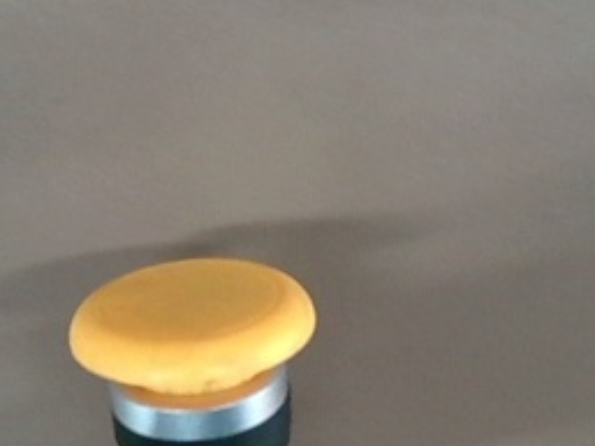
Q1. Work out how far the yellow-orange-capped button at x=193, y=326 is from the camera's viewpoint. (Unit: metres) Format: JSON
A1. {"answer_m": 0.140}

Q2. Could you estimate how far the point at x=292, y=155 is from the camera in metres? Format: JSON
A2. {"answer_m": 0.171}

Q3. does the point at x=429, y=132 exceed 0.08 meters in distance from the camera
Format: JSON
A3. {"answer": true}

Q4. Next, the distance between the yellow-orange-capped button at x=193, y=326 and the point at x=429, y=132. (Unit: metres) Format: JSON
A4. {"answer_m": 0.062}

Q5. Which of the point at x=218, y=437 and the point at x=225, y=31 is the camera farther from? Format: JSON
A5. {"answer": "point at x=225, y=31"}

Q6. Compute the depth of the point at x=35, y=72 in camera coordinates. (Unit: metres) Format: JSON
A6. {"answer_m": 0.159}

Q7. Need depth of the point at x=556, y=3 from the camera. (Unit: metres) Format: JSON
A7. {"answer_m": 0.166}

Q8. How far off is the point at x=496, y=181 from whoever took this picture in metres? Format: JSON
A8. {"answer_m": 0.178}

